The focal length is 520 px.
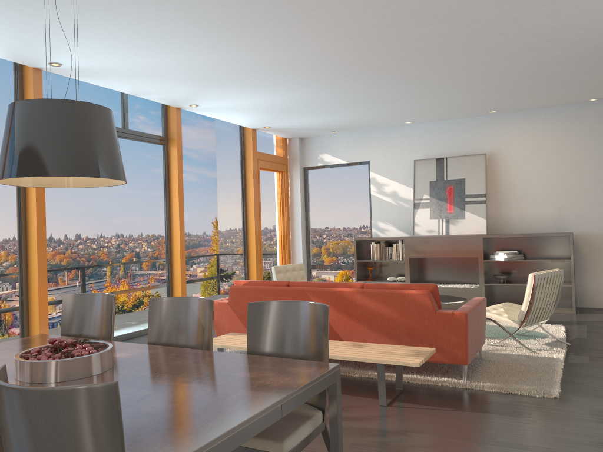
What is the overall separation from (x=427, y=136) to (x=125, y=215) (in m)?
5.28

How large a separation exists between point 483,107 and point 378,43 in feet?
11.8

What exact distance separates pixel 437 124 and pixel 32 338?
7480 millimetres

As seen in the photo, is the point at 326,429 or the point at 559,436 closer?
the point at 326,429

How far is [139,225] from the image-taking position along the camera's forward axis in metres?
7.03

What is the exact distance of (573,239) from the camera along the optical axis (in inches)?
310

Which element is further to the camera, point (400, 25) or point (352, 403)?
point (400, 25)

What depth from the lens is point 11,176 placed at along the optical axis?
7.28ft

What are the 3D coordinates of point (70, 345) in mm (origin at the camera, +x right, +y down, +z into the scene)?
(-1086, 583, 2460)

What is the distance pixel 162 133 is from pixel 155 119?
0.23 meters

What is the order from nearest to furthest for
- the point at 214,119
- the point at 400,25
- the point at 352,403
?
the point at 352,403
the point at 400,25
the point at 214,119

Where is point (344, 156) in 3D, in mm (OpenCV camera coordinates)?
(811, -1228, 9922)

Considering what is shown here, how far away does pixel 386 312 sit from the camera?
450 centimetres

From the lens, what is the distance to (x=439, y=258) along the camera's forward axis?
8.42 metres

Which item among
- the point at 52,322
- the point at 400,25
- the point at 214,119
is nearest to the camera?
the point at 400,25

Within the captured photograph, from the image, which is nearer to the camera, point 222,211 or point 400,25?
point 400,25

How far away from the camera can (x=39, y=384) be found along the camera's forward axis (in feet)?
7.39

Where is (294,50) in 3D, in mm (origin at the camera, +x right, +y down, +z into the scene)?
(-68, -1721, 5248)

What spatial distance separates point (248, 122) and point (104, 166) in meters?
6.47

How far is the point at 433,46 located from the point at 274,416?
4412 mm

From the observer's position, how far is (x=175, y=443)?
5.16 feet

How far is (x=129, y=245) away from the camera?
270 inches

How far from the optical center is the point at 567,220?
8.14 metres
